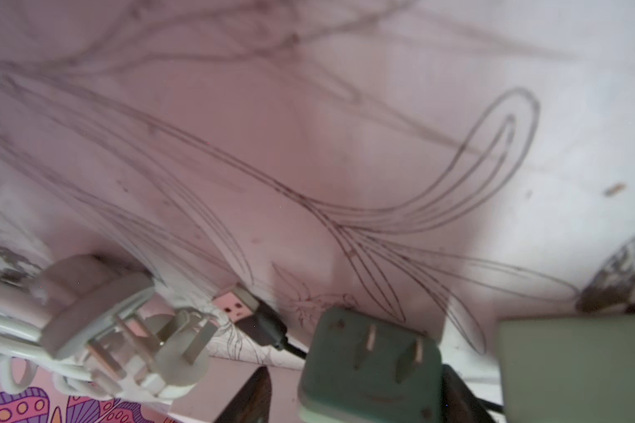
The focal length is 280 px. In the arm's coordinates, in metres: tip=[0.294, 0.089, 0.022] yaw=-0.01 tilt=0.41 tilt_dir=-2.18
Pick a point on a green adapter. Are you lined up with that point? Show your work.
Green adapter: at (370, 380)
Going straight down, the gripper lands at: (353, 383)
Error right in the picture ~ 0.005 m
Error up in the picture ~ 0.012 m
Picture right, in the arm's axes = (cos(yaw), sin(yaw)) = (cos(-0.01), sin(-0.01)) = (1.000, -0.010)
Picture up, in the arm's axes = (-sin(yaw), cos(yaw)) = (0.010, 1.000)
Move = error right * picture right + error up * picture up = 0.005 * (1.000, -0.010) + 0.012 * (0.010, 1.000) = (0.005, 0.012) m
Goal = tip + move = (0.294, 0.089) + (0.005, 0.012) = (0.299, 0.101) m
Distance to move = sqrt(0.005**2 + 0.012**2) = 0.013 m
Lined up (within 0.02 m)? 0.013 < 0.02, so yes
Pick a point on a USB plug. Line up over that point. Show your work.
USB plug: at (241, 307)
Going straight down, the gripper lands at: (353, 383)
Error right in the picture ~ -0.046 m
Error up in the picture ~ 0.010 m
Picture right, in the arm's axes = (cos(yaw), sin(yaw)) = (cos(-0.01), sin(-0.01)) = (1.000, -0.010)
Picture up, in the arm's axes = (-sin(yaw), cos(yaw)) = (0.010, 1.000)
Move = error right * picture right + error up * picture up = -0.046 * (1.000, -0.010) + 0.010 * (0.010, 1.000) = (-0.046, 0.010) m
Goal = tip + move = (0.294, 0.089) + (-0.046, 0.010) = (0.248, 0.099) m
Distance to move = sqrt((-0.046)**2 + 0.010**2) = 0.047 m
Lined up already (within 0.02 m)? 0.047 >= 0.02, so no
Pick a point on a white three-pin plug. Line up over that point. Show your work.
White three-pin plug: at (98, 315)
Going straight down, the gripper lands at: (353, 383)
Error right in the picture ~ -0.082 m
Error up in the picture ~ 0.021 m
Picture right, in the arm's axes = (cos(yaw), sin(yaw)) = (cos(-0.01), sin(-0.01)) = (1.000, -0.010)
Picture up, in the arm's axes = (-sin(yaw), cos(yaw)) = (0.010, 1.000)
Move = error right * picture right + error up * picture up = -0.082 * (1.000, -0.010) + 0.021 * (0.010, 1.000) = (-0.082, 0.022) m
Goal = tip + move = (0.294, 0.089) + (-0.082, 0.022) = (0.212, 0.111) m
Distance to move = sqrt((-0.082)**2 + 0.022**2) = 0.085 m
Lined up already (within 0.02 m)? 0.085 >= 0.02, so no
